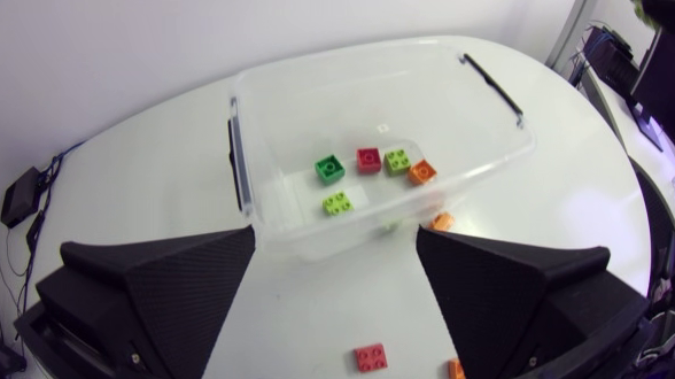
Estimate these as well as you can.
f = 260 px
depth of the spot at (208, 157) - 0.400 meters
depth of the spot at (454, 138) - 0.331 meters
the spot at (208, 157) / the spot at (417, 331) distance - 0.410 meters
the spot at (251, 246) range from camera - 0.103 meters
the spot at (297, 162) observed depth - 0.370 meters
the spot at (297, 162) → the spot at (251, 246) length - 0.275 meters
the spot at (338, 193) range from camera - 0.346 meters
